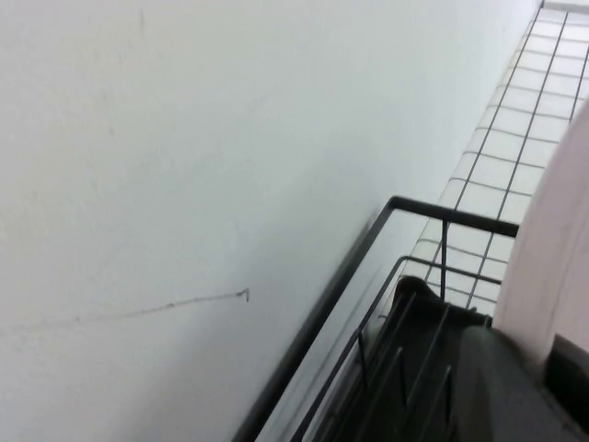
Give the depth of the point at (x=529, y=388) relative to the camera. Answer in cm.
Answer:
9.0 cm
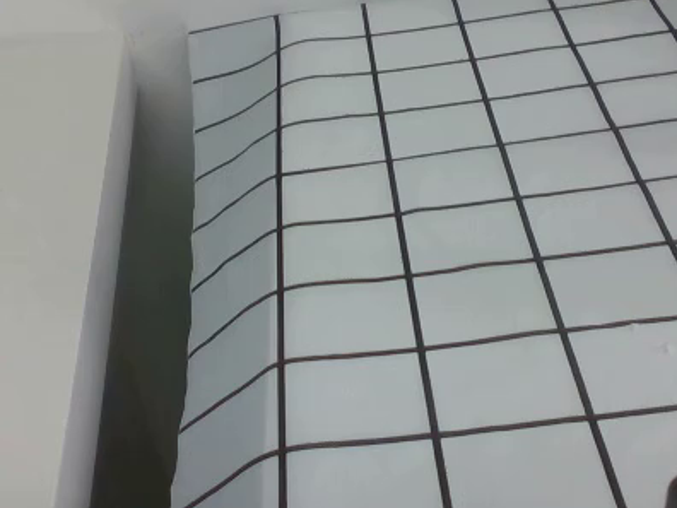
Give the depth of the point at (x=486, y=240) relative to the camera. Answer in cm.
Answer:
38.5 cm
